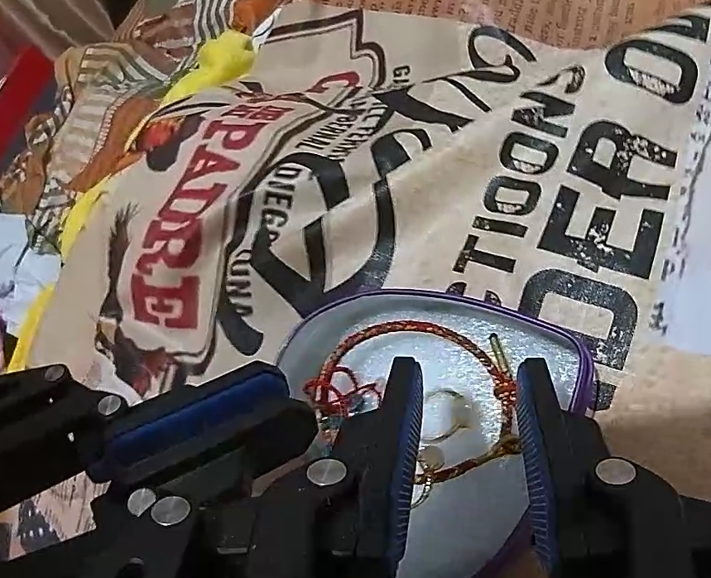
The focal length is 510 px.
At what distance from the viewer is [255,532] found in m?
0.070

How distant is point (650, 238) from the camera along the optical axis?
154 millimetres

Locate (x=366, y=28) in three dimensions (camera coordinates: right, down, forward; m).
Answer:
(0.001, -0.189, 0.342)

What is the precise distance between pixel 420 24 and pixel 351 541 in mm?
332

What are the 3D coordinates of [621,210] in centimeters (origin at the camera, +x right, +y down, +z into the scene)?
(9.3, -2.7, 16.2)

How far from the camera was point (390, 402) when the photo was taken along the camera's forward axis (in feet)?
0.331

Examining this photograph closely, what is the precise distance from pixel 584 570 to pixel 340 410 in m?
0.106

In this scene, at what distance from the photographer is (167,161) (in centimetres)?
26.4

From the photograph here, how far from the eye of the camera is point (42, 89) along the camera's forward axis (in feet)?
2.822

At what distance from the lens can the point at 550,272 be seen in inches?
6.50

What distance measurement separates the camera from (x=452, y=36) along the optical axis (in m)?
0.306

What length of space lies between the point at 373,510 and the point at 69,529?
0.229 m

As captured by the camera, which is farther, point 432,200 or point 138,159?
point 138,159

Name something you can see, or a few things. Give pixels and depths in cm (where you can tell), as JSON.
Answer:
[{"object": "red-and-gold braided cord bracelet", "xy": [445, 334]}, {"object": "shallow purple-rimmed tray", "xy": [565, 340], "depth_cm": 13.1}, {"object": "small gold ring", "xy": [449, 425]}]

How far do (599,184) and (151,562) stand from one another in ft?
0.580

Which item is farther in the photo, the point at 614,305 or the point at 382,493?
the point at 614,305

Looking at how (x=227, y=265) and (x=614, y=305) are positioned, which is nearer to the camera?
(x=614, y=305)

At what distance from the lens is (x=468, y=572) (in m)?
0.122
